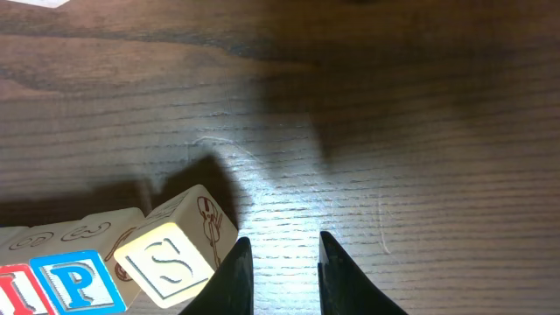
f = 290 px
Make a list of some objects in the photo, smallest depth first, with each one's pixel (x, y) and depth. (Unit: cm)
wooden letter block: [174, 253]; 10.0 cm
wooden letter block: [79, 273]; 10.5 cm

